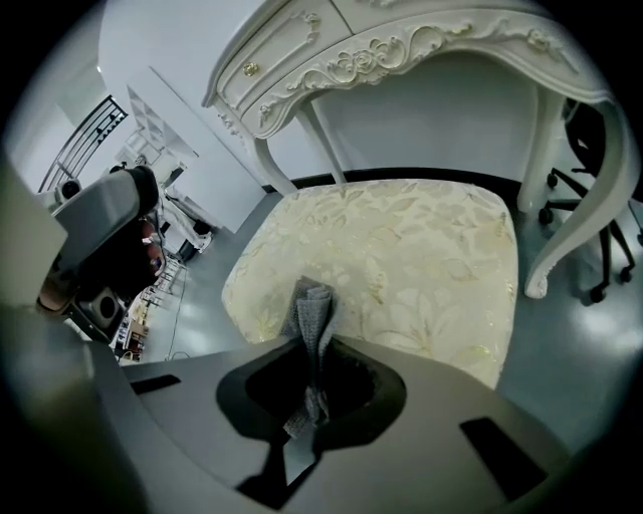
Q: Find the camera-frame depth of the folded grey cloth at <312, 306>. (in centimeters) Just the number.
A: 10.2
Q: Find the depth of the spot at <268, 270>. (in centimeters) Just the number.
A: 17.6
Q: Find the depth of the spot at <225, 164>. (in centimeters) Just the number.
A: 115.3
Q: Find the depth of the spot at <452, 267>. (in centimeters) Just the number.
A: 8.6
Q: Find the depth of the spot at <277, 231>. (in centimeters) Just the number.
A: 20.9
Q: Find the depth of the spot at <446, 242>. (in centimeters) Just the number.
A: 9.4
